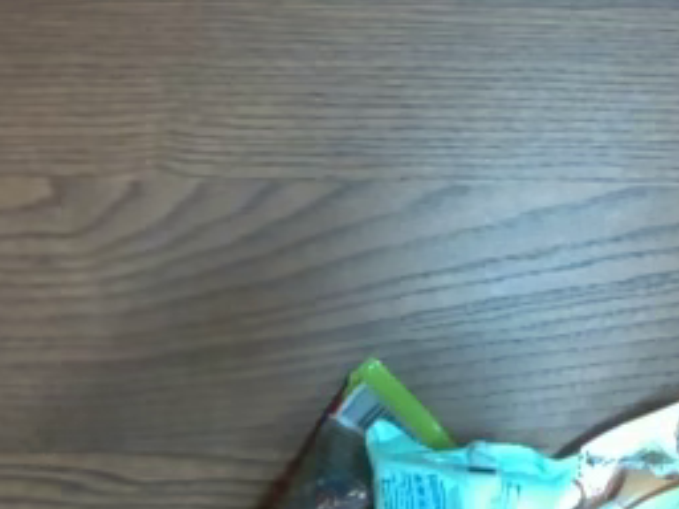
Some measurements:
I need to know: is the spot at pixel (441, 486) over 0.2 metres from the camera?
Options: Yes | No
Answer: Yes
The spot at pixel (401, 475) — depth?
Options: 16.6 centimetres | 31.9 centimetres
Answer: 31.9 centimetres
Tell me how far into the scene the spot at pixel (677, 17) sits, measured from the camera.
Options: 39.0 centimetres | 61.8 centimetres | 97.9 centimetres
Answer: 39.0 centimetres
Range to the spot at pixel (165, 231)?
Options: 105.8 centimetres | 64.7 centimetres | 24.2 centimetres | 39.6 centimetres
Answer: 39.6 centimetres
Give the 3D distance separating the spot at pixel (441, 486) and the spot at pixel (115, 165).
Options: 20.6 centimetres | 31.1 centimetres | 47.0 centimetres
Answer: 20.6 centimetres
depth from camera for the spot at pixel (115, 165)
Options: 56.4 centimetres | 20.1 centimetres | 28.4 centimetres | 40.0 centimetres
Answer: 40.0 centimetres
